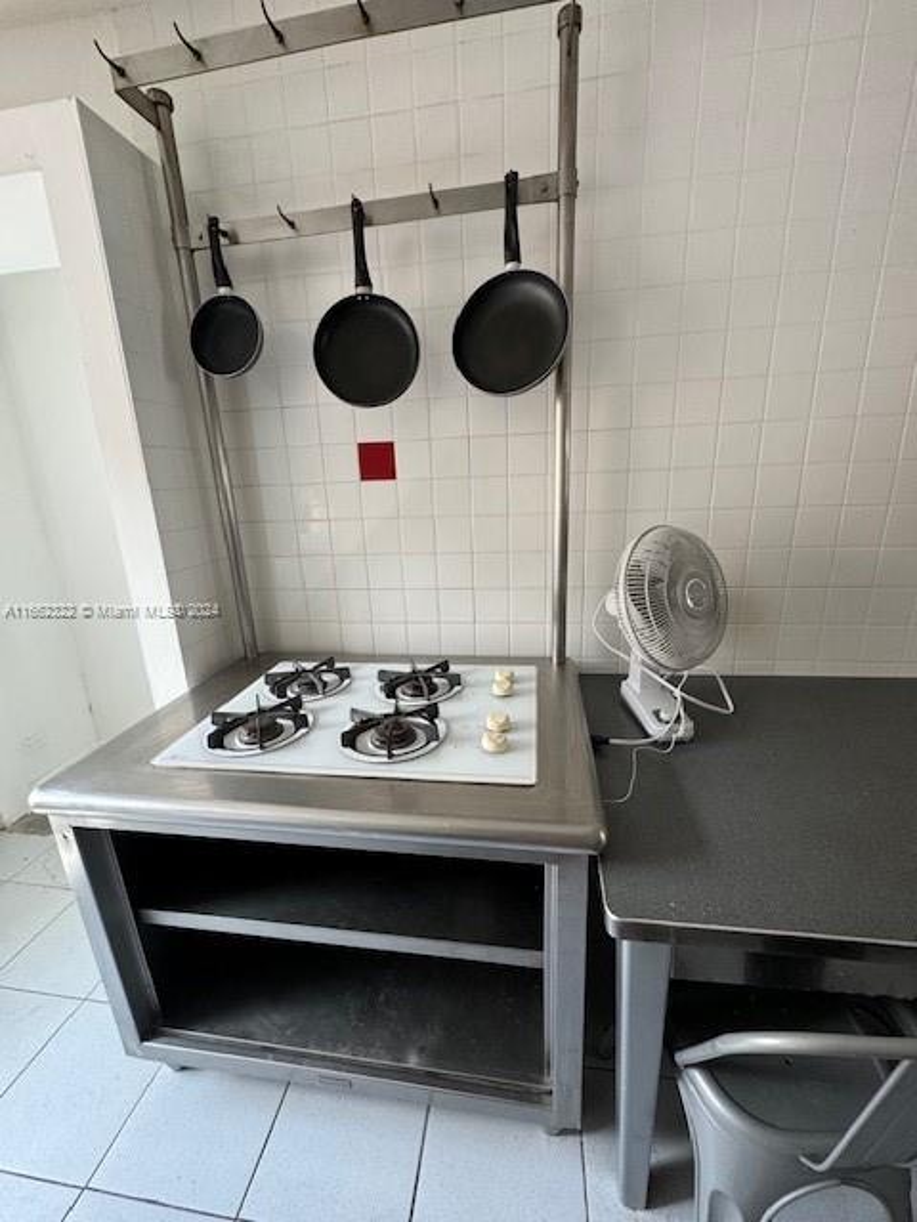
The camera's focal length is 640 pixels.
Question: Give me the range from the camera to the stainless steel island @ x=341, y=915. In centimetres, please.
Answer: 123.5 centimetres

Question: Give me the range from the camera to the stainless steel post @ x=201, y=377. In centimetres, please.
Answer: 149.6 centimetres

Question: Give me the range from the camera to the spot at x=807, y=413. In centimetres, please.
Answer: 140.4 centimetres

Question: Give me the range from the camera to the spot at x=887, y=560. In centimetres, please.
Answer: 146.2 centimetres

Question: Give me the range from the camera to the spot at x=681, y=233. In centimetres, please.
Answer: 134.5 centimetres

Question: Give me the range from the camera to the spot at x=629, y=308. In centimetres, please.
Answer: 139.5 centimetres

